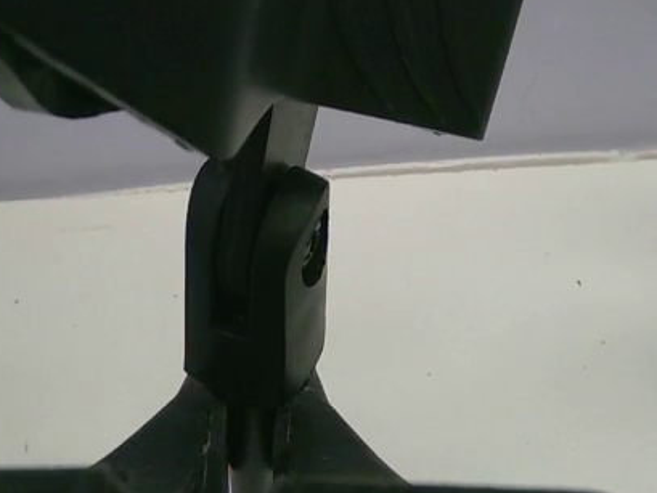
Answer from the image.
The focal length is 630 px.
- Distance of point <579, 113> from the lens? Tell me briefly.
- The camera is separated from point <579, 113> by 0.563m.
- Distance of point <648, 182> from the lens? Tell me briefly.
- The camera is separated from point <648, 182> by 0.563m.
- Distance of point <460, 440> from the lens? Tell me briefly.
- The camera is separated from point <460, 440> by 0.367m.
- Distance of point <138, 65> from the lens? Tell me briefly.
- The camera is separated from point <138, 65> by 0.065m.
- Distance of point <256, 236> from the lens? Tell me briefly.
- The camera is separated from point <256, 236> by 0.095m.
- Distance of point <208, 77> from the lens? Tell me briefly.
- The camera is separated from point <208, 77> by 0.067m.
